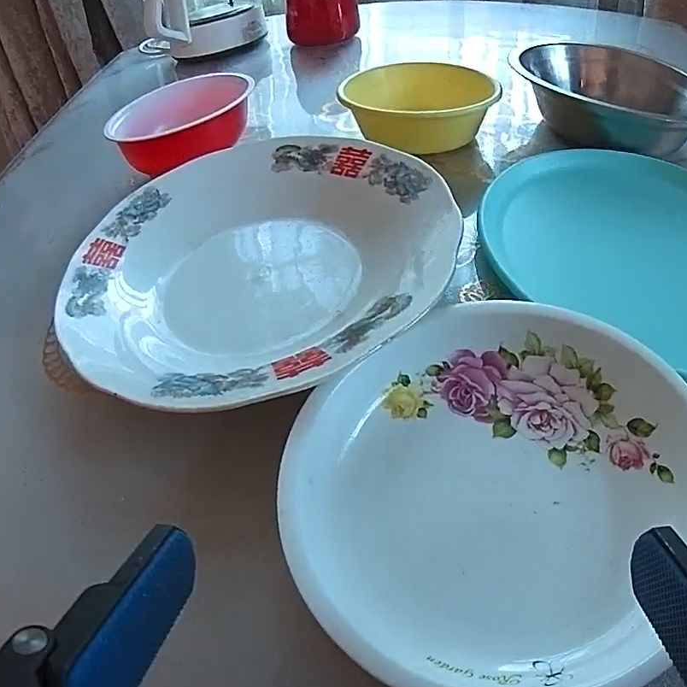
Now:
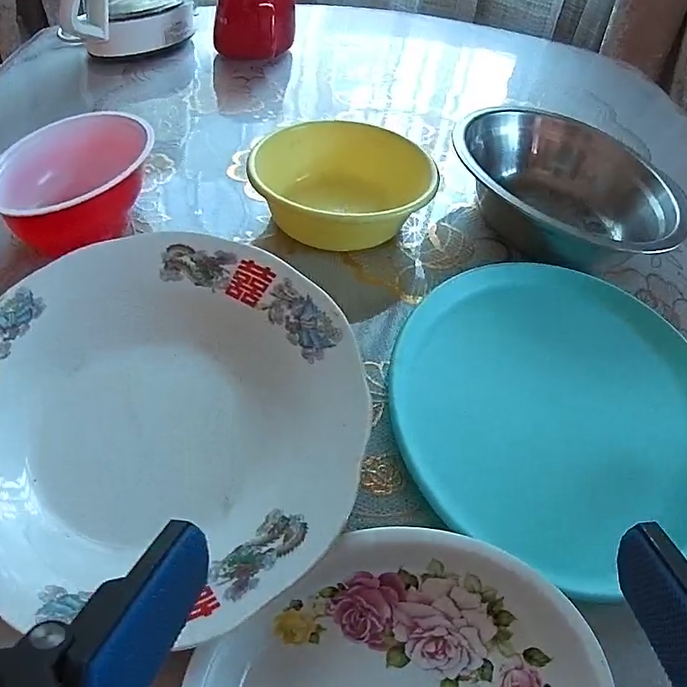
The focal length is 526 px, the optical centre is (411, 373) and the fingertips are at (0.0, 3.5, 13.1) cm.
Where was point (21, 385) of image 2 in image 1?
[149, 256]
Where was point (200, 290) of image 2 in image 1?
[308, 174]
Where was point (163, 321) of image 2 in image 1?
[276, 202]
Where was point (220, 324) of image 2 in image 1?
[327, 196]
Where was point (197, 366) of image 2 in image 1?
[308, 232]
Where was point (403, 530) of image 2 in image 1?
[499, 306]
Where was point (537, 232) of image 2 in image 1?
[595, 121]
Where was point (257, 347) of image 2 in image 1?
[361, 206]
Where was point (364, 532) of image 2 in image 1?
[463, 307]
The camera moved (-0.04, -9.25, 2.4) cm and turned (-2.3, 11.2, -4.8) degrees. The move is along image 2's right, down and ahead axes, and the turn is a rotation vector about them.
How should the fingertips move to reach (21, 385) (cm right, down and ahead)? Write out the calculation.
Same point in image 1: (149, 256)
Lens distortion: too large to triangulate
Estimated depth ~ 19.6 cm
Right of the camera ~ -18.2 cm
Down from the camera ~ 0.6 cm
From the fingertips = (right, down, depth) - fingertips = (-18.2, 0.6, 19.6) - (0.0, 3.5, 13.1) = (-18.2, -2.9, 6.5) cm
Between the fingers? no
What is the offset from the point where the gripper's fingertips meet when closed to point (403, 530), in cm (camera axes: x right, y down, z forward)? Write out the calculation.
Same point in image 1: (499, 306)
Lens distortion: small
Without the rotation = (499, 306) rotated by (2.3, -11.2, 4.8) degrees = (402, 289)
Parallax in y = 289 - 530 = -241 px
Pixels from centre = 289 - 373 = -84 px
Depth = (focal length * move down - pixels from centre * move ahead) / parallax = (526 * (-9.25) - (-84) * 2.4) / (-241) = (-4865.5 - (-201.6)) / (-241) = -4663.9 / (-241) = 19.4 cm
Right of the camera = (x - centre x) * depth / focal length = (403 - 411) * 19.4 / 526 = -0.3 cm
Down from the camera = (y - centre y) * depth / focal length = (530 - 373) * 19.4 / 526 = 5.8 cm
From the fingertips = (right, down, depth) - fingertips = (-0.3, 5.8, 19.4) - (0.0, 3.5, 13.1) = (-0.3, 2.3, 6.3) cm
Between the fingers? no
